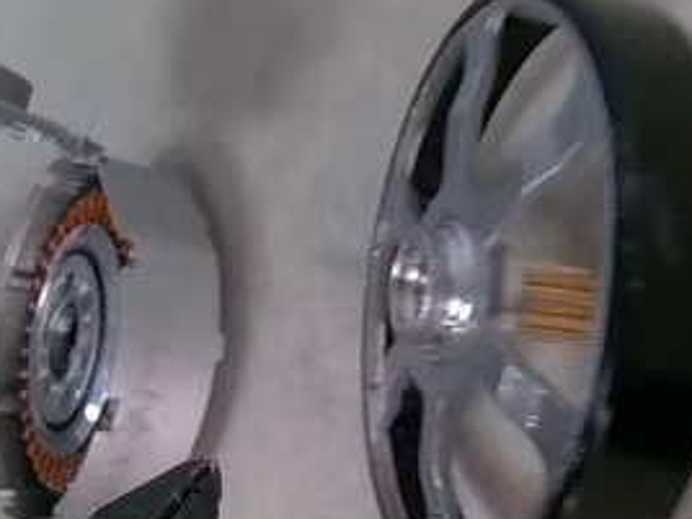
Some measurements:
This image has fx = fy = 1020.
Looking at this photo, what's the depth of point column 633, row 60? Depth: 4.2 in.
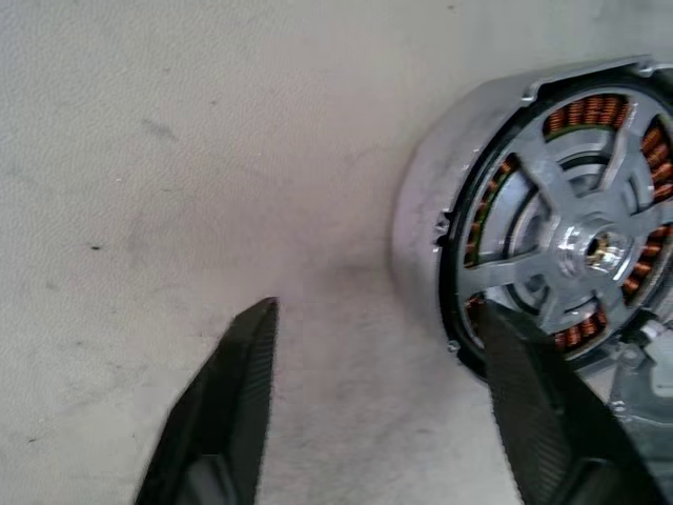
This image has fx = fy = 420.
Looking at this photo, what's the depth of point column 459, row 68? Depth: 4.3 in.
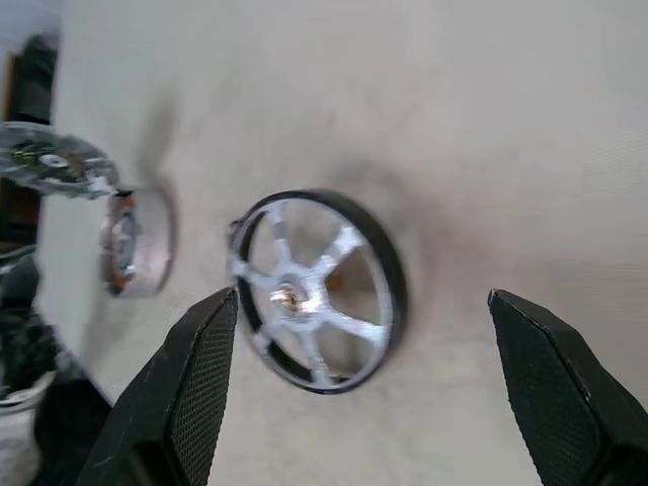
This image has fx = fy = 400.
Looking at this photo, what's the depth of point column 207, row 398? Depth: 3.0 in.
